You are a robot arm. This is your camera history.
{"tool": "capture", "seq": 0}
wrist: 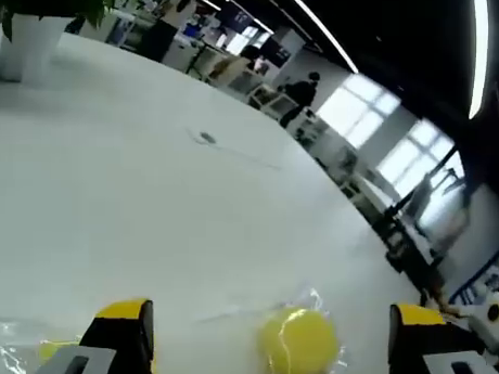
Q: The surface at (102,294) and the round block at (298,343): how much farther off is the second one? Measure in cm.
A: 2.5 cm.
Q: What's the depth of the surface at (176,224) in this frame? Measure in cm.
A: 26.0 cm.
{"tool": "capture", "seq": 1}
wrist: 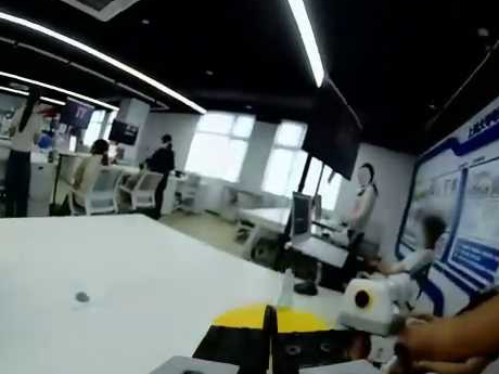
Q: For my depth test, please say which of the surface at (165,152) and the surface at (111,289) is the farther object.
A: The surface at (165,152).
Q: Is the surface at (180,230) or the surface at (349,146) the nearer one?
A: The surface at (349,146).
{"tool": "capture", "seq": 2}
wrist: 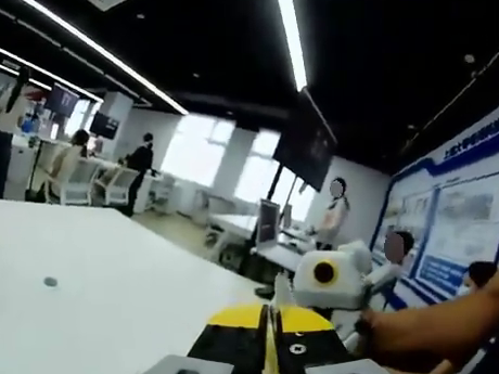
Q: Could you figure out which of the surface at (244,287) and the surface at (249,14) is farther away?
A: The surface at (249,14).
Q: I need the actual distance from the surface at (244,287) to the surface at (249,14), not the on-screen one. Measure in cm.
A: 253.2 cm.
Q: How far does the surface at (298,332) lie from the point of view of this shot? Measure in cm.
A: 7.3 cm.
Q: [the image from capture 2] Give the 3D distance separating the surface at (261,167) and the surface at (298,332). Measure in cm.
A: 474.4 cm.
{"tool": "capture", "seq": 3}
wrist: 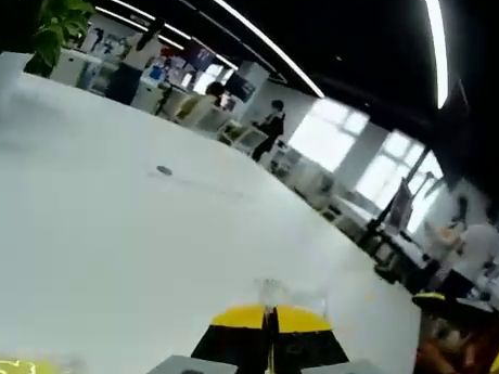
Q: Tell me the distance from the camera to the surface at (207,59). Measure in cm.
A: 303.7 cm.
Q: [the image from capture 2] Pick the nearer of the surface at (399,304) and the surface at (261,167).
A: The surface at (399,304).
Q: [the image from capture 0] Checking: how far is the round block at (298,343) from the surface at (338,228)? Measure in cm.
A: 44.7 cm.
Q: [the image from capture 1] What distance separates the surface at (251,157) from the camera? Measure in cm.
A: 492.4 cm.
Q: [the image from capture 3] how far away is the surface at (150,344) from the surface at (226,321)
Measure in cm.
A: 11.8 cm.
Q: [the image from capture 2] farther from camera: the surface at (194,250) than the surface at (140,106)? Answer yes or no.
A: No.
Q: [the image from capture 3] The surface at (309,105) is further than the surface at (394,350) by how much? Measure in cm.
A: 499.0 cm.
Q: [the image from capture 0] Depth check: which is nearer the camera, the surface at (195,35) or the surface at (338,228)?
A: The surface at (338,228).
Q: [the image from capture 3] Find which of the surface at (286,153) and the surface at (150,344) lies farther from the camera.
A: The surface at (286,153).
